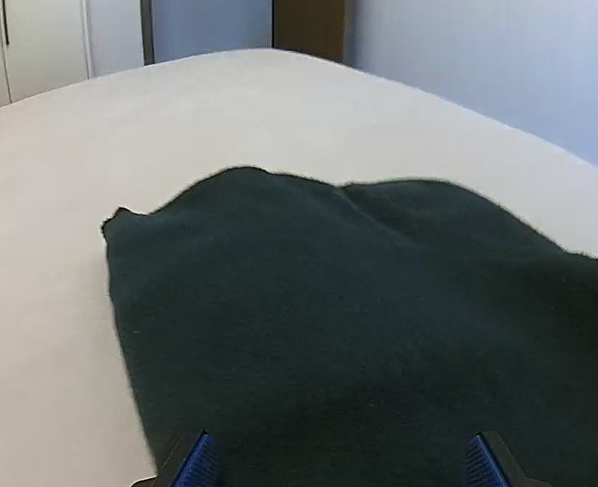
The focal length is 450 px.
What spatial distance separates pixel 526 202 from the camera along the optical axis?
0.37 m

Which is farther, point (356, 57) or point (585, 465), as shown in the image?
point (356, 57)

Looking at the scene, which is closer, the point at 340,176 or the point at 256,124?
the point at 340,176

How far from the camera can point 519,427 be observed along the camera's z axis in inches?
6.23

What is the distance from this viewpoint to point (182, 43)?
2.78m

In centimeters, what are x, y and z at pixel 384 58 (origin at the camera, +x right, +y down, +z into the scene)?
(44.9, -105.2, 236.1)

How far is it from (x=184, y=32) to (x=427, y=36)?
1.63 m

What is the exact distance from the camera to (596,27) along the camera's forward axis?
3.928 feet

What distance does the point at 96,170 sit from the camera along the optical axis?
486 millimetres

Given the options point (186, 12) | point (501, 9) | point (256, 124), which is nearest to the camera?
point (256, 124)

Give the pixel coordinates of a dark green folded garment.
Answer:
[354, 346]

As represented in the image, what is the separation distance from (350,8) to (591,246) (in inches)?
101.53

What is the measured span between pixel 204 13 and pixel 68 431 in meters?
3.18

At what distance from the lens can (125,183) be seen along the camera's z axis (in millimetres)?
443

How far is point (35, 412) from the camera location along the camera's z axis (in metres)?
0.20

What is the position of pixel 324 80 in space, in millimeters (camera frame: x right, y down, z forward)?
(41, -304, 801)

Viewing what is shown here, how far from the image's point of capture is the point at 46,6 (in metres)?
1.85

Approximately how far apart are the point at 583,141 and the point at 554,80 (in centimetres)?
26.3
